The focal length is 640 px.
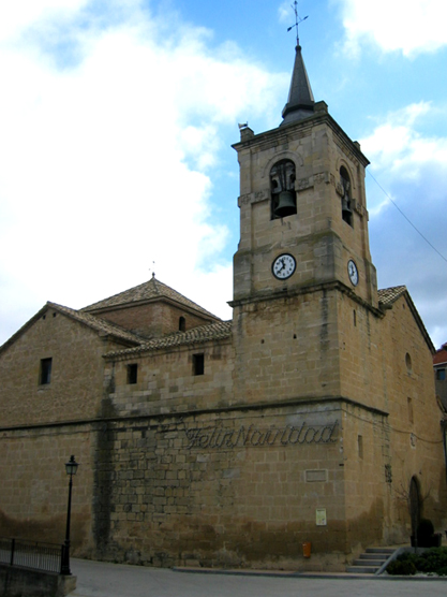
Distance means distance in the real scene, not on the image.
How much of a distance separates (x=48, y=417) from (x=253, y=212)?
440 inches

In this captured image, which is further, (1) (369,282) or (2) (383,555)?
(1) (369,282)

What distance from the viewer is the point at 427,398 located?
2703 cm

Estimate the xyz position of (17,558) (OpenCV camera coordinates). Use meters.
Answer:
(-5.99, 7.57, 18.65)

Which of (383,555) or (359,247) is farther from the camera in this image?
(359,247)

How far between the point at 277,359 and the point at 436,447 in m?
10.9

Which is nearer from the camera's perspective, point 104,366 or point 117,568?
point 117,568

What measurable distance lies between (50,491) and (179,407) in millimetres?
6200

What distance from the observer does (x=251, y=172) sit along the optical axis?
23493mm

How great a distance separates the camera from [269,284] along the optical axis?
847 inches

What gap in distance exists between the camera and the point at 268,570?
1848 centimetres

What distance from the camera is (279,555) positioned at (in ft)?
60.7

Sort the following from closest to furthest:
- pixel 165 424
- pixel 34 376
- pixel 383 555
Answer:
pixel 383 555 → pixel 165 424 → pixel 34 376

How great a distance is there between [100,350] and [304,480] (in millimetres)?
9580

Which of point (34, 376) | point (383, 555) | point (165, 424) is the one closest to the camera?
point (383, 555)

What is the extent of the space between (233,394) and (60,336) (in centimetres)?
847

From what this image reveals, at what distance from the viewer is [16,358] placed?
26.9 meters

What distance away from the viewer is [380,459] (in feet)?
69.1

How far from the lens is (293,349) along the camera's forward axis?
2007 centimetres

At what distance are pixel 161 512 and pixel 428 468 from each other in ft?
36.7

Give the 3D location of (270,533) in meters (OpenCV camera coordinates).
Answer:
(1.39, 6.88, 18.81)

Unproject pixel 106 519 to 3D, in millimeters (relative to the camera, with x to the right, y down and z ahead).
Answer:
(-4023, 7585, 22053)

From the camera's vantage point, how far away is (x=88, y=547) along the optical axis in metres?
22.1
